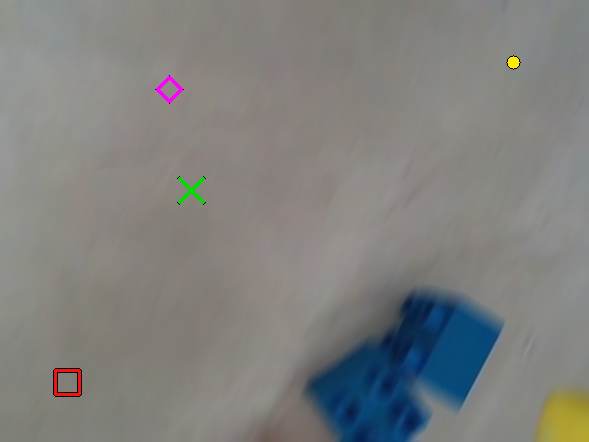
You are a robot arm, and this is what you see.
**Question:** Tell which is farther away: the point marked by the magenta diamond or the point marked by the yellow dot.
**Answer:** I'd go with the point marked by the yellow dot.

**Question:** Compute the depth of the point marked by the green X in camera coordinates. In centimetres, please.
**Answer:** About 20.2 cm.

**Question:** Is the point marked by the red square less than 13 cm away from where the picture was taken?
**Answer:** no

